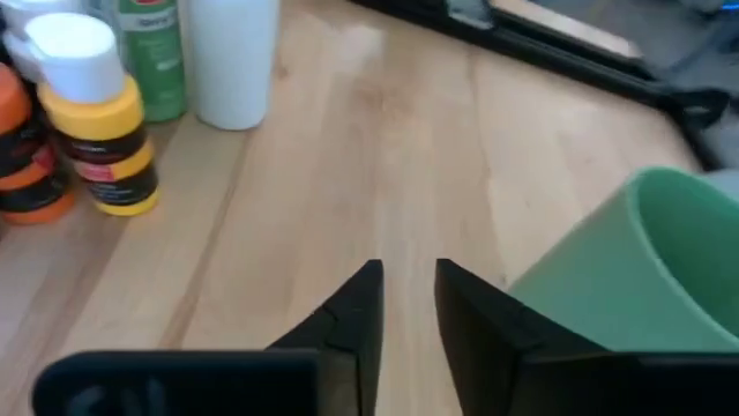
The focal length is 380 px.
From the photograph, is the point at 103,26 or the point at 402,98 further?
the point at 402,98

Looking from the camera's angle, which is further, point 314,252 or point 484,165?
point 484,165

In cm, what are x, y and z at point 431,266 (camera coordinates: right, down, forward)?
(4.0, 3.7, 25.0)

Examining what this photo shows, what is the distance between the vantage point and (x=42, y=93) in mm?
146

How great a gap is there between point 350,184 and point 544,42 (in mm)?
362

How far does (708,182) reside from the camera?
0.558 feet

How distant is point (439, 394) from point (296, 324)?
3.43 inches

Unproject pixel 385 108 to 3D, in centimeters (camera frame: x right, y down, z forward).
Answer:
(1.2, -8.8, 32.5)

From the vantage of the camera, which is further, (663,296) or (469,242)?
(469,242)

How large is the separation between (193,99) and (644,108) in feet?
1.762

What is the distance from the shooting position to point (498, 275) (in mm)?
263

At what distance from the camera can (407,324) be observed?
8.74 inches

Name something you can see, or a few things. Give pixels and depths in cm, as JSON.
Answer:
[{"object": "green cup", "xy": [625, 266], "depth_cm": 13.7}]

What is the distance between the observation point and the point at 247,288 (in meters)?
0.205

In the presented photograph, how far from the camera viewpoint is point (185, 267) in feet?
0.658

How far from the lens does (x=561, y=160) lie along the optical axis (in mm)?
364

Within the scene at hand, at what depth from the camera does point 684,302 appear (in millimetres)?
122

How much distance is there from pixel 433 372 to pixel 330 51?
28.2 centimetres
